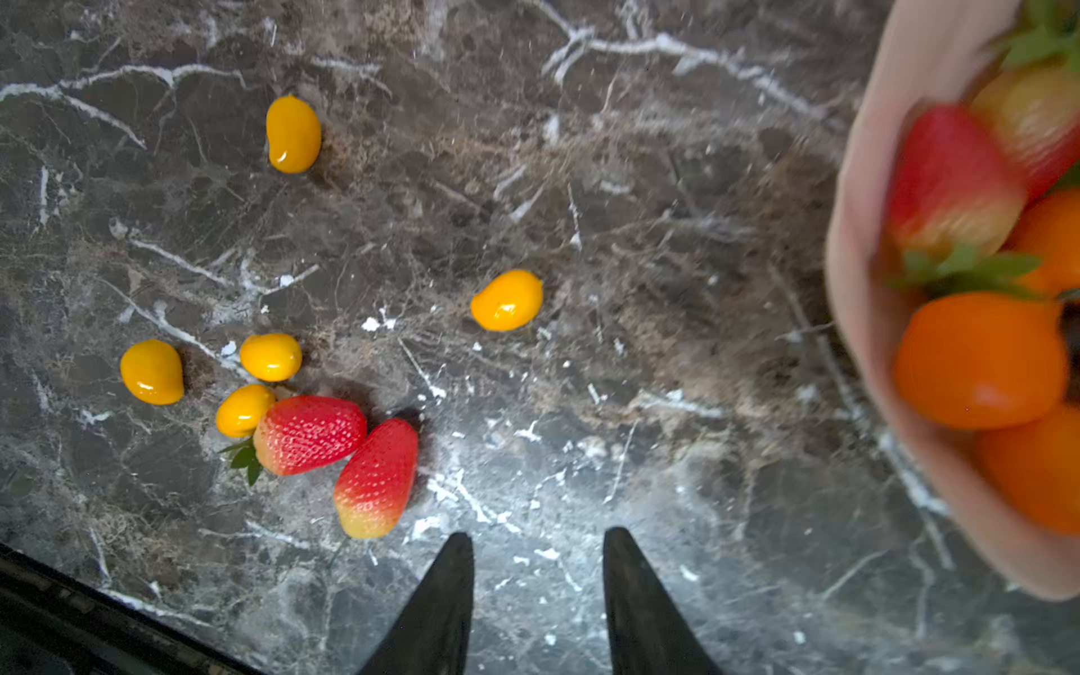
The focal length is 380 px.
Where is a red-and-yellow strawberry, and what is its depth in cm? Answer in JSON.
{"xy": [377, 476], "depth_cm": 19.8}
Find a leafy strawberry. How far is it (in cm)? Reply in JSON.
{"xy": [310, 433], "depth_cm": 20.5}
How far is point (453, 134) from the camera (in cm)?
21.9
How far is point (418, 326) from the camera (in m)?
0.22
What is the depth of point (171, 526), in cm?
25.3
